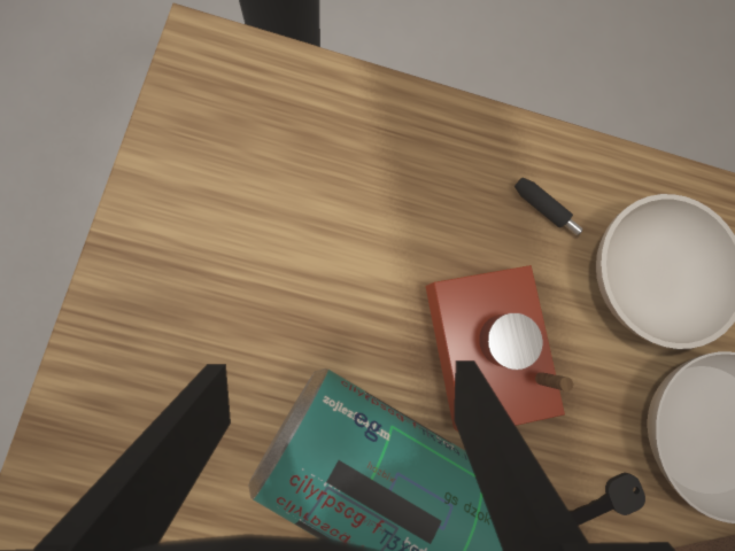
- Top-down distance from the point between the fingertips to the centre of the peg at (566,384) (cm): 11.1
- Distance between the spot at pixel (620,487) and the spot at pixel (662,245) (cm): 14.6
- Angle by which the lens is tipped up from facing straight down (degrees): 9
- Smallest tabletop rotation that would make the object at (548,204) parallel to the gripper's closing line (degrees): 40
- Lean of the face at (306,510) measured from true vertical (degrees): 56
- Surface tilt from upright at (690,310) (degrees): 51
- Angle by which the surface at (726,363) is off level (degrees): 60
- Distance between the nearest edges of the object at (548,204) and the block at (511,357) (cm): 3.7
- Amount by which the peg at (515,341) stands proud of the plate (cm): 1.4
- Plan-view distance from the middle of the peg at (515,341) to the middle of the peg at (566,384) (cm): 2.8
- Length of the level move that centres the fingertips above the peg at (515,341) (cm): 9.2
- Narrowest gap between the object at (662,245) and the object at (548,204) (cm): 1.2
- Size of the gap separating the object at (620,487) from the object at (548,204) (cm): 14.1
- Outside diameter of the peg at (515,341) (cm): 2.8
